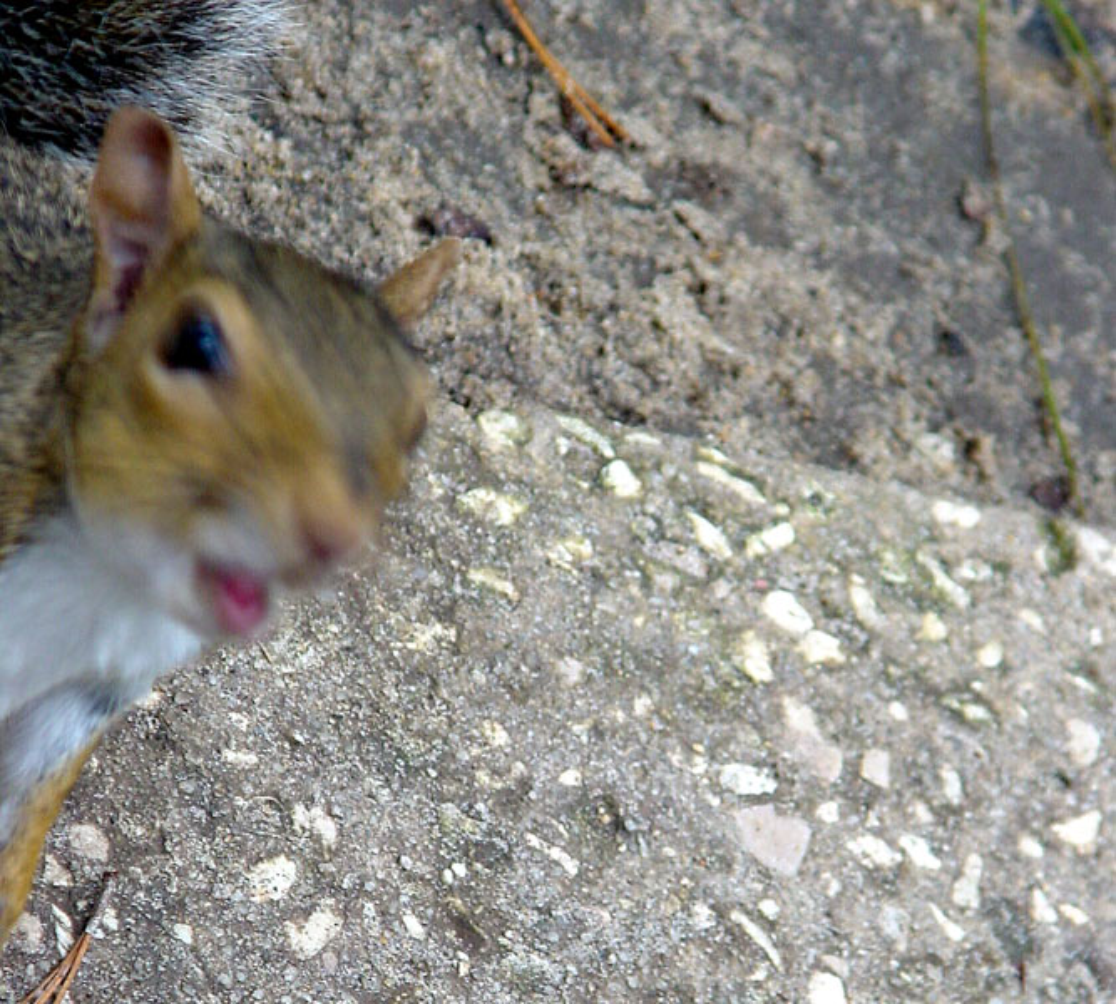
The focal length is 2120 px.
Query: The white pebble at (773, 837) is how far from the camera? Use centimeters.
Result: The white pebble at (773, 837) sits about 40.3 centimeters away.
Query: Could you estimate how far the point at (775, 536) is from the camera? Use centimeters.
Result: It's about 43.9 centimeters away.
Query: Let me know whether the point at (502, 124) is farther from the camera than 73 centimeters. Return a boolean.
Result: False
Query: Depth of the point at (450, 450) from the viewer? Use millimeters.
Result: Approximately 418 millimeters.
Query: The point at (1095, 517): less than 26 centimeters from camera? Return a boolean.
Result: False
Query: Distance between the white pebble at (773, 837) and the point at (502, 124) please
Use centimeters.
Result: 16.5 centimeters
